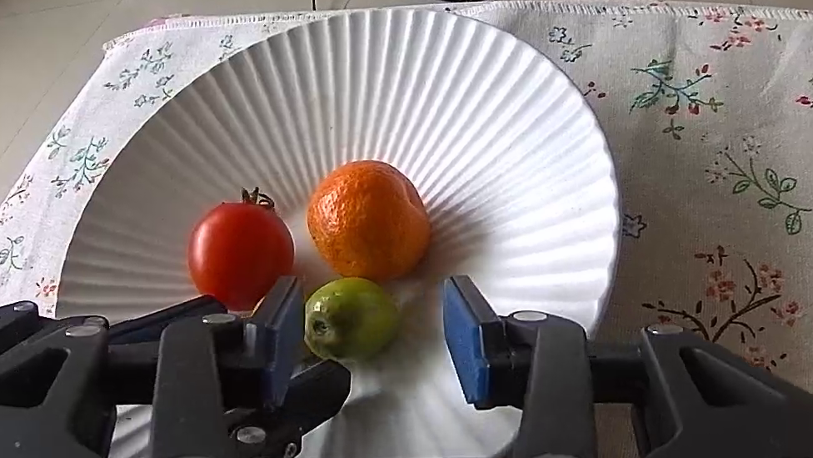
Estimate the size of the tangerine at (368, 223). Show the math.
Physical span ≈ 4.1 cm
Edge pixels: (340, 166), (395, 277)
Apparent span = √((395 - 340)² + (277 - 166)²) = 124 px
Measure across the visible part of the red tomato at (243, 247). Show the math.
Physical span ≈ 4.0 cm
Edge pixels: (197, 290), (278, 216)
Apparent span = √((278 - 197)² + (290 - 216)²) = 110 px
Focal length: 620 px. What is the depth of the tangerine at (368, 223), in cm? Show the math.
Distance from the camera = focal length · physical span / apparent span = 620 · 4.1 / 124 = 20.5 cm
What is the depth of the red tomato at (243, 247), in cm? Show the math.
Distance from the camera = focal length · physical span / apparent span = 620 · 4.0 / 110 = 22.5 cm
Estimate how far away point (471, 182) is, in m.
0.218
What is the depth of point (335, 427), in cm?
17.3
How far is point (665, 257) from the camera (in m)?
0.192
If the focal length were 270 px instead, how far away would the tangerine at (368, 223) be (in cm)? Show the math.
Distance from the camera = focal length · physical span / apparent span = 270 · 4.1 / 124 = 8.9 cm
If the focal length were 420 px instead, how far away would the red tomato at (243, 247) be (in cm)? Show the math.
Distance from the camera = focal length · physical span / apparent span = 420 · 4.0 / 110 = 15.3 cm
